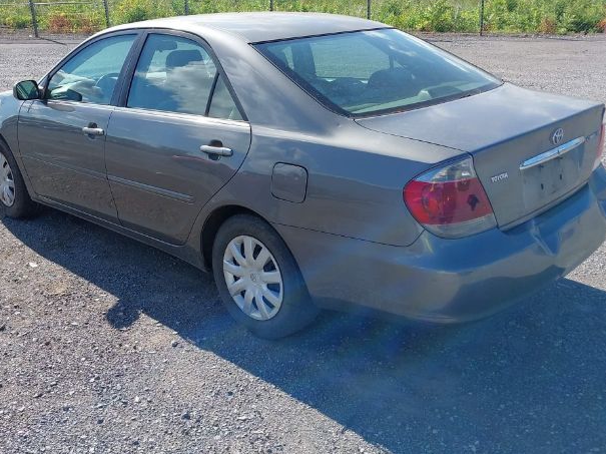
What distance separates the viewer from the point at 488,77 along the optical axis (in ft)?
13.7

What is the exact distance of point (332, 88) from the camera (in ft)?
11.9

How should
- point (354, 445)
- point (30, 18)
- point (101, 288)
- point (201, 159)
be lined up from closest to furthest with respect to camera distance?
1. point (354, 445)
2. point (201, 159)
3. point (101, 288)
4. point (30, 18)

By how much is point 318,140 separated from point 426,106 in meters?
0.68

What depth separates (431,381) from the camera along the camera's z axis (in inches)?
136

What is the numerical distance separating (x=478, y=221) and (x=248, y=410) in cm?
135

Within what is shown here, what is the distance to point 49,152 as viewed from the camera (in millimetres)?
4877

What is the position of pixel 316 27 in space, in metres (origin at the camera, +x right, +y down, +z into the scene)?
(0.08, -1.23, 4.25)

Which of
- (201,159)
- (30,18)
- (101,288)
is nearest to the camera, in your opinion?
(201,159)

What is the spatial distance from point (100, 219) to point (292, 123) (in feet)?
6.30

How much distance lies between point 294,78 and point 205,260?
119cm

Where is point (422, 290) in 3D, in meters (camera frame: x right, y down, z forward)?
(0.51, 0.27, 3.02)

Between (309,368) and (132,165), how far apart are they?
5.36 feet

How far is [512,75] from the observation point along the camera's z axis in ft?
36.6

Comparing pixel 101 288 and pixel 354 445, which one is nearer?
pixel 354 445

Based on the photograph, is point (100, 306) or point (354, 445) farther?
point (100, 306)

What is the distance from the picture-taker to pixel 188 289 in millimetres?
4480

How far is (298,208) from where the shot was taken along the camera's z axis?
332 centimetres

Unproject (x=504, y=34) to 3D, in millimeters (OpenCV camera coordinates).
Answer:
(4838, -4631, 16775)

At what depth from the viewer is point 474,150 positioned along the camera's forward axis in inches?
119

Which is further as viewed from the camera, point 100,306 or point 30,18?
point 30,18

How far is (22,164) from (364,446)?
357 centimetres

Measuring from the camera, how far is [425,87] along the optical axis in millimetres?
3841
